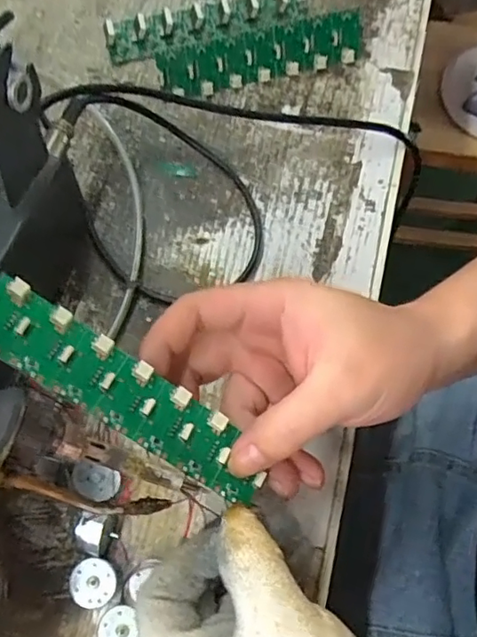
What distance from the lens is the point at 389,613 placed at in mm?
366

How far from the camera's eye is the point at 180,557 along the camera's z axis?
224 mm

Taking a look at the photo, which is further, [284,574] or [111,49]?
[111,49]

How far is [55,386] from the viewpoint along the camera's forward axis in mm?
223

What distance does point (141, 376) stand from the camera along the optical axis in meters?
0.24

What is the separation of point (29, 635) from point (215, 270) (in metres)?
0.22

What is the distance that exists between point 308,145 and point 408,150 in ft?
0.21

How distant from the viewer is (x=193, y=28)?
412 mm

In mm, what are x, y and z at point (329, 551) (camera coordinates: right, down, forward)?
(48, 122, 285)

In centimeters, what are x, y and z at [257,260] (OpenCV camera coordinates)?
(1.1, -3.4, 35.3)

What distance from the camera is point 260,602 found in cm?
19.3

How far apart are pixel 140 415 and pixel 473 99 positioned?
72.5 centimetres

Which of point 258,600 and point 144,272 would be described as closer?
point 258,600

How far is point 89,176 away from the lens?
371 millimetres

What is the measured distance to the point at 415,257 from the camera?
104.8 centimetres

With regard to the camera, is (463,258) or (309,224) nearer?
(309,224)

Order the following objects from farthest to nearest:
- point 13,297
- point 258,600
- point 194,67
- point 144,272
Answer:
point 194,67
point 144,272
point 13,297
point 258,600

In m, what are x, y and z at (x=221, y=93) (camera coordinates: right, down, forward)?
(-0.012, -0.148, 0.399)

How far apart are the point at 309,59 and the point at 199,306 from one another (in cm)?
23.5

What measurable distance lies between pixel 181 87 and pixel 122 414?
0.25m

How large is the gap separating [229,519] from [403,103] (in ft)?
1.00

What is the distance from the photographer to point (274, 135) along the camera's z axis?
0.39m

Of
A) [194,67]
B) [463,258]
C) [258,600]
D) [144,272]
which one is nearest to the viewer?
[258,600]
